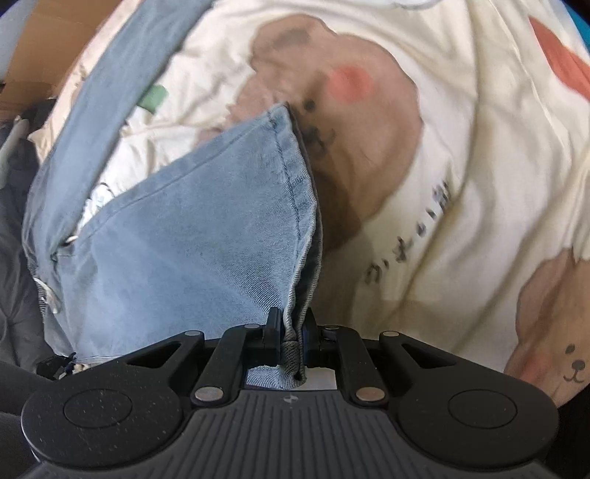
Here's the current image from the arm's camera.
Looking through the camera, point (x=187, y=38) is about 9.6in away.
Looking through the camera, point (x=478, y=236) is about 6.4in away.
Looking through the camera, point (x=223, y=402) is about 2.2in away.
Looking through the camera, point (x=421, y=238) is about 7.0in away.
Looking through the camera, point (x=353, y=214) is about 8.3in away.
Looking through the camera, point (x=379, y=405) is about 2.1in away.
